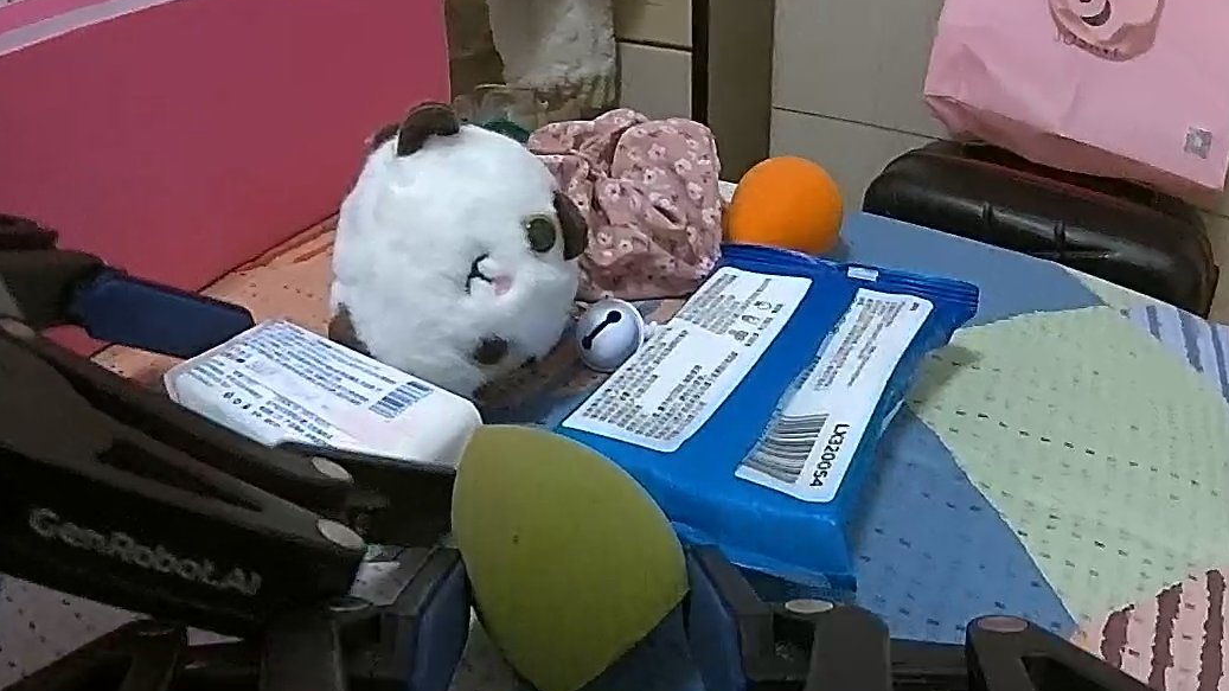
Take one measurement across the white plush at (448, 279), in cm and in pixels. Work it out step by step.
True span ≈ 6.6 cm
Endpoints: (405, 370), (515, 141)
Apparent span = √((515 - 405)² + (370 - 141)²) = 254 px
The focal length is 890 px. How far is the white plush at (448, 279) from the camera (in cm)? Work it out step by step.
Depth = focal length · true span / apparent span = 890 · 6.6 / 254 = 23.1 cm
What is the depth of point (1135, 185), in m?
0.725
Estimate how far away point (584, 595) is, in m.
0.131
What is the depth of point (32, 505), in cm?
9.9
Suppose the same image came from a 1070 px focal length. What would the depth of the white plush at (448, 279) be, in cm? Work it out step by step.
Depth = focal length · true span / apparent span = 1070 · 6.6 / 254 = 27.8 cm
